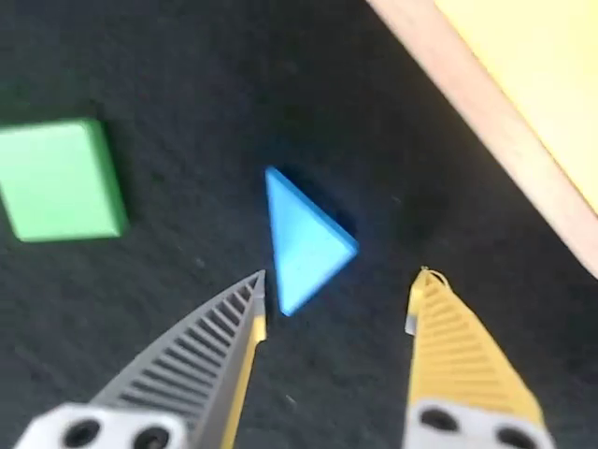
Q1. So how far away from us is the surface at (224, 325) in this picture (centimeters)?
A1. Looks like 10.2 centimeters.

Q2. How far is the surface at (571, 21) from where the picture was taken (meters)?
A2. Looks like 0.107 meters.

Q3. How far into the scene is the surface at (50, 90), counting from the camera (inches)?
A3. It's roughly 5.2 inches from the lens.

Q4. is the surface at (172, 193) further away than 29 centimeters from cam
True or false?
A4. False

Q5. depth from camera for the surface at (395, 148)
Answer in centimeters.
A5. Its depth is about 12.6 centimeters.

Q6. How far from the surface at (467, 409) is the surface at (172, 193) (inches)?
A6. approx 4.1 inches

